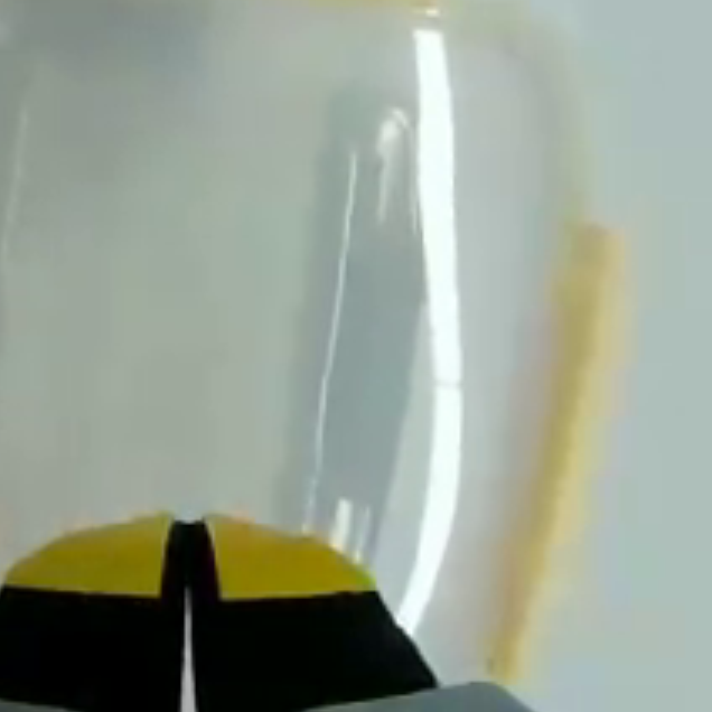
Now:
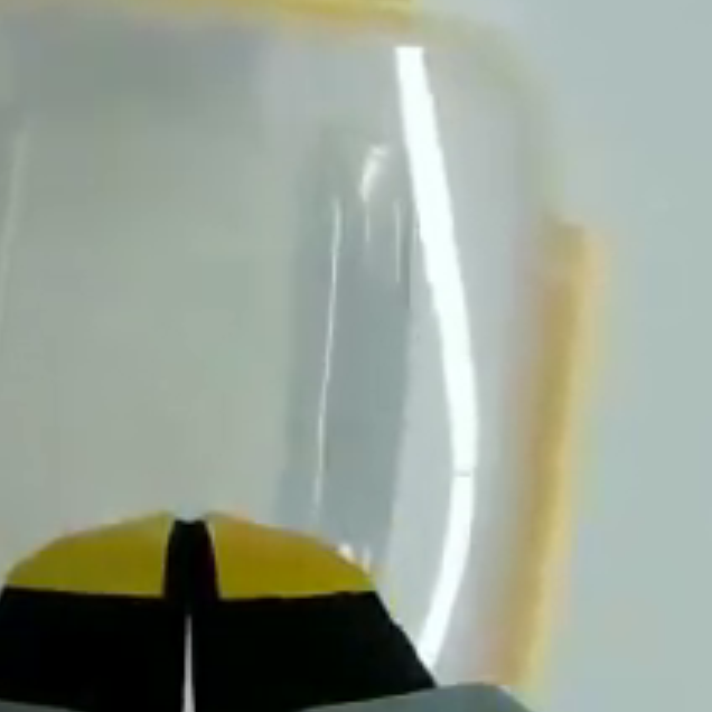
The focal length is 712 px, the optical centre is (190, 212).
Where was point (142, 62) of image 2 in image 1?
[155, 26]
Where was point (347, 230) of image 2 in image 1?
[359, 212]
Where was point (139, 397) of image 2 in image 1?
[142, 371]
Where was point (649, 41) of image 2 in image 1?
[677, 26]
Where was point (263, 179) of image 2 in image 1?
[275, 154]
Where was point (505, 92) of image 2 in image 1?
[527, 72]
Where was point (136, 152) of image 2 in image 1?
[145, 122]
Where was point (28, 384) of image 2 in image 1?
[32, 355]
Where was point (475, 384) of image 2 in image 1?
[474, 368]
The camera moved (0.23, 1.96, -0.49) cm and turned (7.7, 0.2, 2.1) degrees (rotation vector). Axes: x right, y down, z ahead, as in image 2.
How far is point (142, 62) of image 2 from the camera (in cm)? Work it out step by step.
Same point in image 1: (155, 26)
Lens distortion: small
With the camera's turn undone = (155, 26) rotated by (-7.7, -0.2, -2.1) degrees = (149, 127)
Parallax in y = 127 - 62 = 65 px
Pixels from centre = 127 - 212 = -85 px
Depth = (focal length * move down - pixels from centre * move ahead) / parallax = (712 * 1.96 - (-85) * (-0.49)) / 65 = (1395.52 - 41.65) / 65 = 1353.87 / 65 = 20.8 cm
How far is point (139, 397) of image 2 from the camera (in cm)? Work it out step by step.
Same point in image 1: (142, 371)
Lens distortion: small
With the camera's turn undone = (142, 371) rotated by (-7.7, -0.2, -2.1) degrees = (145, 477)
Parallax in y = 477 - 397 = 80 px
Pixels from centre = 477 - 212 = 265 px
Depth = (focal length * move down - pixels from centre * move ahead) / parallax = (712 * 1.96 - 265 * (-0.49)) / 80 = (1395.52 - (-129.85)) / 80 = 1525.37 / 80 = 19.1 cm
